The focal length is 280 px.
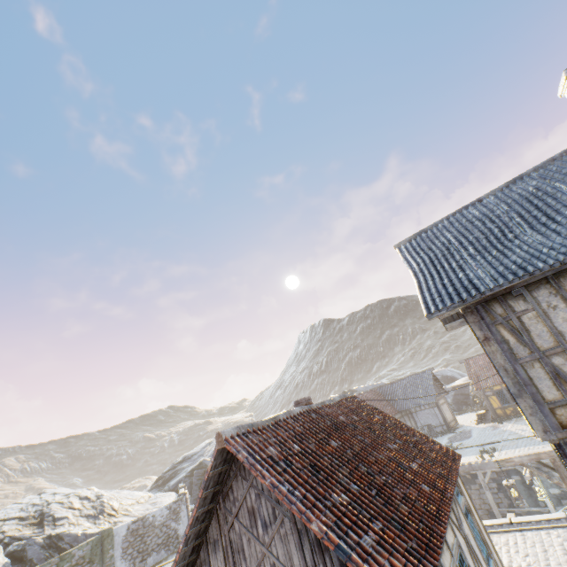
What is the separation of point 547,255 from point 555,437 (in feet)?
11.8

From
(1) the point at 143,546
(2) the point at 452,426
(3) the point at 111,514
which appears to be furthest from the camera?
(2) the point at 452,426

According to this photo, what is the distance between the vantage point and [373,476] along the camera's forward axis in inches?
267

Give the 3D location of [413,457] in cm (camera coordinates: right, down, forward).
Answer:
(388, 521, 848)

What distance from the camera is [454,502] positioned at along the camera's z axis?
7355 mm

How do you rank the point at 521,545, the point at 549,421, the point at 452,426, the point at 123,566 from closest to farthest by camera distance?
the point at 549,421, the point at 521,545, the point at 123,566, the point at 452,426

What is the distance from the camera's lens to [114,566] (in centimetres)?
1762

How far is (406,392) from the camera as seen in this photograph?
32219 millimetres

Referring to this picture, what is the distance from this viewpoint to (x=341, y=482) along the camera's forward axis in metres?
6.12

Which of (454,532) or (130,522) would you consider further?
(130,522)

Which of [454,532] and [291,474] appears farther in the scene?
[454,532]

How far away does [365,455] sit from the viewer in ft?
24.7

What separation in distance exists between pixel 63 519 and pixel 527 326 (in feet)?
108

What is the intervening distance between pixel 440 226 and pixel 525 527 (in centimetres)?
1113

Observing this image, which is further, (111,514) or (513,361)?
(111,514)

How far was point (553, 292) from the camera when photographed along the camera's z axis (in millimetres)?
5953

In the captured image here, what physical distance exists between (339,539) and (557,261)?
6537 millimetres

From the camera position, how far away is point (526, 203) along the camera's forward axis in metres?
7.51

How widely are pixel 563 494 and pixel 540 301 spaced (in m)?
16.8

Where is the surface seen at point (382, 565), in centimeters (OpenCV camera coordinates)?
(155, 444, 446)

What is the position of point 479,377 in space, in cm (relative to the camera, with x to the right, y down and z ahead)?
(1932, 929, 2791)

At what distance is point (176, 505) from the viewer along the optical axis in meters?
22.1

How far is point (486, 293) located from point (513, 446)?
63.4 feet
